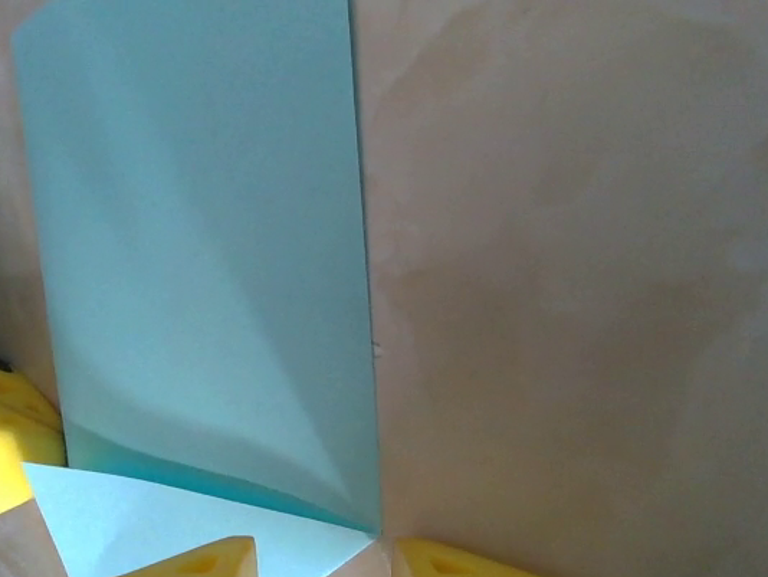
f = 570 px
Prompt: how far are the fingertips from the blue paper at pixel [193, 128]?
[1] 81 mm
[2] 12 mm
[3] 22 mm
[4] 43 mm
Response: [1]

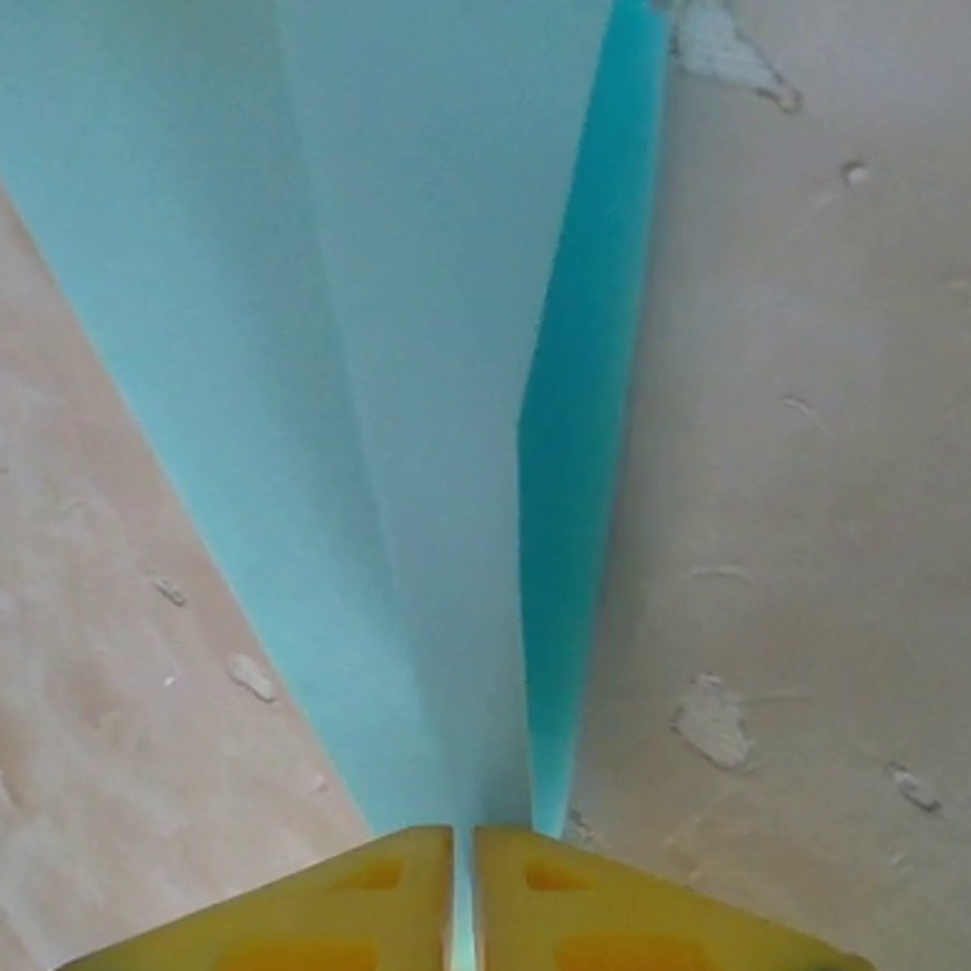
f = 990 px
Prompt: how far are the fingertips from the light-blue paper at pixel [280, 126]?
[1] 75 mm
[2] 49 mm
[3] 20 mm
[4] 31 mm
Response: [1]

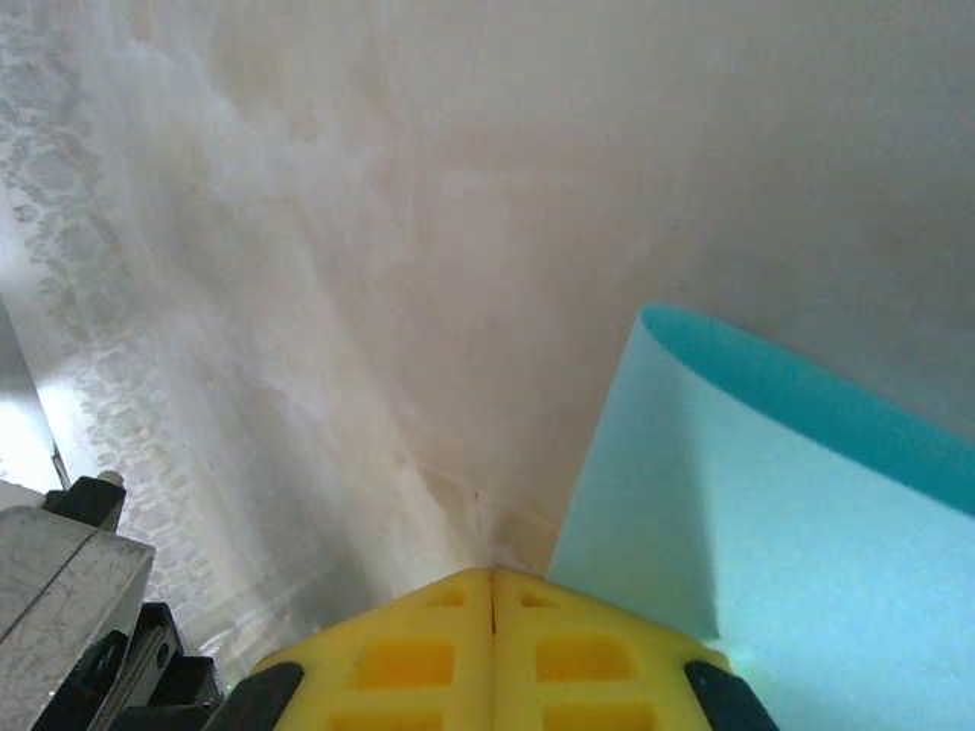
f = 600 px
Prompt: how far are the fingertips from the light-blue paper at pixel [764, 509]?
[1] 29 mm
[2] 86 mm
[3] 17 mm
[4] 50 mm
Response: [4]

